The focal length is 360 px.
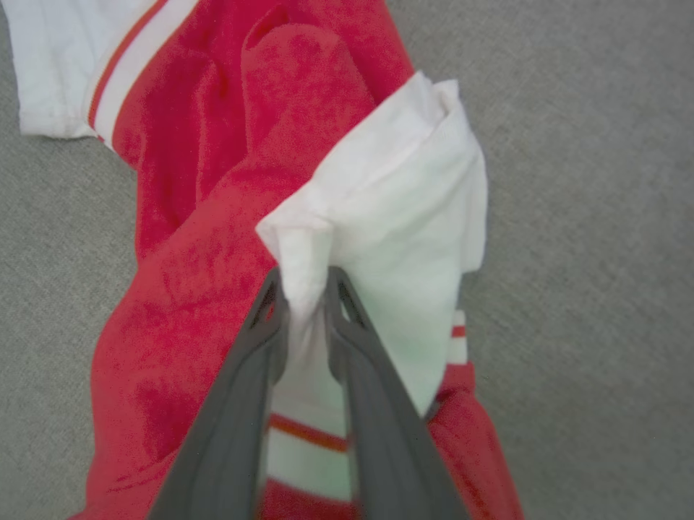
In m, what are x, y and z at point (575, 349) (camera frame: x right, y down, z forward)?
(0.082, 0.033, 0.137)

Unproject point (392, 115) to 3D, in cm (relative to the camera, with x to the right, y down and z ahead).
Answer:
(1.2, -3.9, 9.7)

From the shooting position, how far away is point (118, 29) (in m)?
0.13

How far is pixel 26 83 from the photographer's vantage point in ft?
0.42

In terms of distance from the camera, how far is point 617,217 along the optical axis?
0.14 metres

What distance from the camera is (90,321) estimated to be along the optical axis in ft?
0.42

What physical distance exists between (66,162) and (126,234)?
41 mm

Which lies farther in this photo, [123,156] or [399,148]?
[123,156]

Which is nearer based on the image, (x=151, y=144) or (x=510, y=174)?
(x=151, y=144)

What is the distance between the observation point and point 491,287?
0.14m

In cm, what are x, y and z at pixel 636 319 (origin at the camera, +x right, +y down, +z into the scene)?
(10.6, 2.2, 14.0)

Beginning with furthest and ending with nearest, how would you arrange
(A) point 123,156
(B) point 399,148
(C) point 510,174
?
(C) point 510,174 → (A) point 123,156 → (B) point 399,148

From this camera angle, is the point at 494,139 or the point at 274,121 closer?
the point at 274,121

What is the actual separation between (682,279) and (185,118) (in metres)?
0.20

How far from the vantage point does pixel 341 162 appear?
96 millimetres

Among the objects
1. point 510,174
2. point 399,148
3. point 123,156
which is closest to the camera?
point 399,148

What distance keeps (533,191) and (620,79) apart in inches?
2.51

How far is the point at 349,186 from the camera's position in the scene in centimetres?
9.7

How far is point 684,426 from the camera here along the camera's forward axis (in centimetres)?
13.9

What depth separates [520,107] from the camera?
14.5 cm

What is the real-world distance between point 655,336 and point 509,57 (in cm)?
12.0

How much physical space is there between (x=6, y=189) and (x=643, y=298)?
0.26 metres

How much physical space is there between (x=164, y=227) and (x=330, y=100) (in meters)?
0.07
